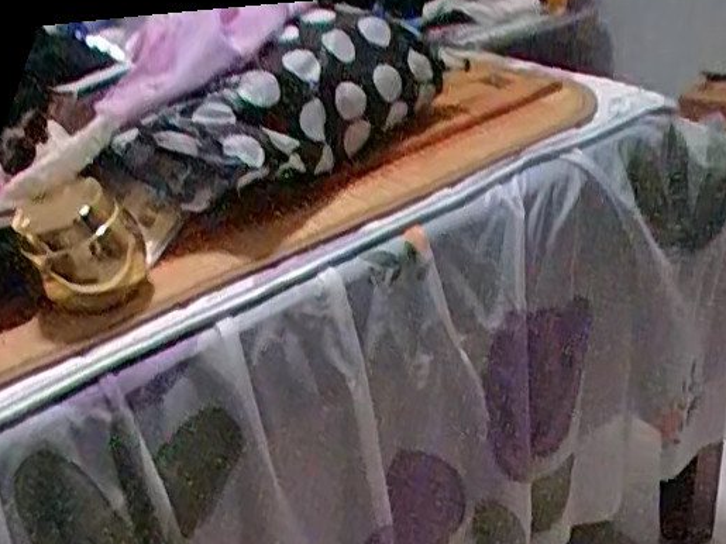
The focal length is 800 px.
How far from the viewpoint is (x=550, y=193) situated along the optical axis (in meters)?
0.595

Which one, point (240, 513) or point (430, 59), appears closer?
point (240, 513)

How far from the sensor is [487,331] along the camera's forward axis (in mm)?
587

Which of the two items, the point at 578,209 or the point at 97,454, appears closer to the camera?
the point at 97,454

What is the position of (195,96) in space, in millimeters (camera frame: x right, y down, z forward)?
(-117, -123, 561)

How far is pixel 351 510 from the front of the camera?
0.557 meters

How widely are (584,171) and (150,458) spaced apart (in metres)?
0.378

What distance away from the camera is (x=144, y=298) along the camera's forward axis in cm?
51.9

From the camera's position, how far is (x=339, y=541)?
0.558 metres

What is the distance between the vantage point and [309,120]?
58.8cm

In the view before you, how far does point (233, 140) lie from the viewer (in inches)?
20.60

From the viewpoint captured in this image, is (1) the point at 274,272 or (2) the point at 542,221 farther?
(2) the point at 542,221

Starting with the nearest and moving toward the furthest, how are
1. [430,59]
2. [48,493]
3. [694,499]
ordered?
[48,493]
[430,59]
[694,499]

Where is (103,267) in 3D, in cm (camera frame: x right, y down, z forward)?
(-16.0, -0.3, 49.5)

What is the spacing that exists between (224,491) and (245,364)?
0.264 ft

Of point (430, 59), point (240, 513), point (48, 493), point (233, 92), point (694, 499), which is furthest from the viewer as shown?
point (694, 499)

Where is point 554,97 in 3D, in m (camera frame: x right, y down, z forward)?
(0.172, -0.156, 0.721)

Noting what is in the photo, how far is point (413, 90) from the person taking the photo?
2.206 feet

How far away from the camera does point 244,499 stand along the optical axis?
0.509 m

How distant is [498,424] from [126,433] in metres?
0.284

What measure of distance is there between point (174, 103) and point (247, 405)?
21.6cm

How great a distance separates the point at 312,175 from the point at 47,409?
0.814 feet

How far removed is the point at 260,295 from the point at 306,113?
154 mm
